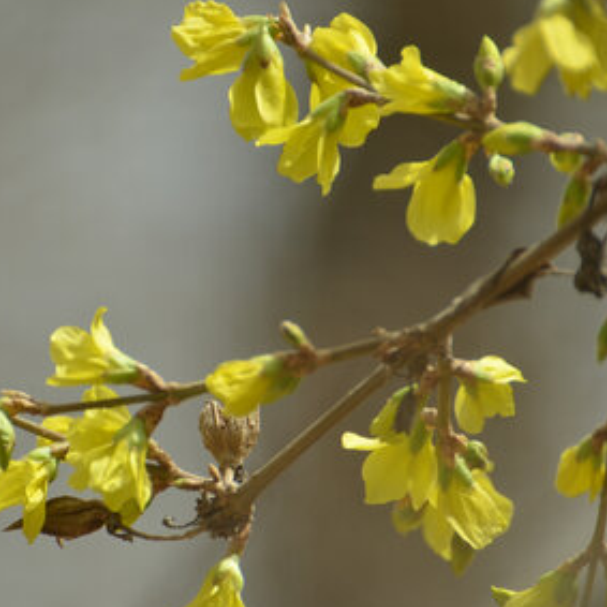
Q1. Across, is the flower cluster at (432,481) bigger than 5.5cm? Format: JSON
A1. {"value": false}

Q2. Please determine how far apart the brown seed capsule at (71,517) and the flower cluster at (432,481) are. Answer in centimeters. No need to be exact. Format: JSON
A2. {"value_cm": 5}

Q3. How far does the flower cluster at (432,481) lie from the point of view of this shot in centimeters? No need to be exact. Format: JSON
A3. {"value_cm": 27}

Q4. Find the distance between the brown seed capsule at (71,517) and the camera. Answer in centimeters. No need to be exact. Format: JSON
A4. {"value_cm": 26}

